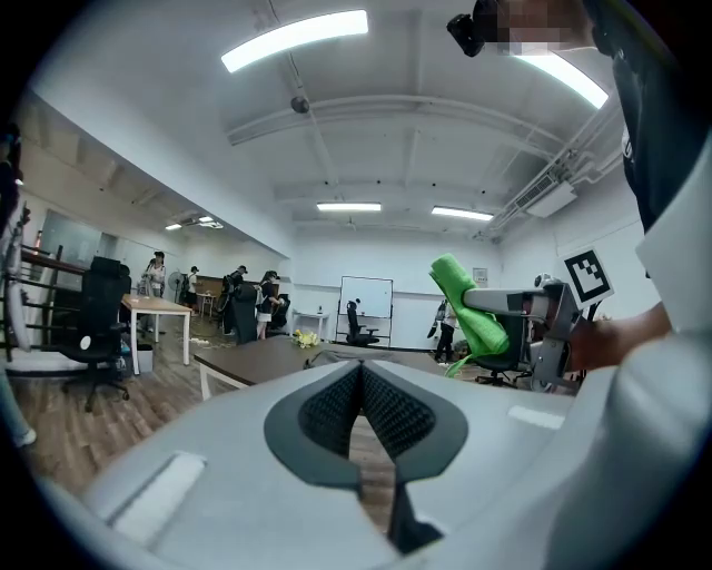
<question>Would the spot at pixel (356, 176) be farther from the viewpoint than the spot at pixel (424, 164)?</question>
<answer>Yes.</answer>
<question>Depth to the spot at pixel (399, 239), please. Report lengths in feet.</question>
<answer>13.5 feet.</answer>
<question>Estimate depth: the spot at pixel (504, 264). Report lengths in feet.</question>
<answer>11.3 feet.</answer>
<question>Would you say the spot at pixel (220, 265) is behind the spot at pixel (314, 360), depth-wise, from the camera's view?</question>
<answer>Yes.</answer>
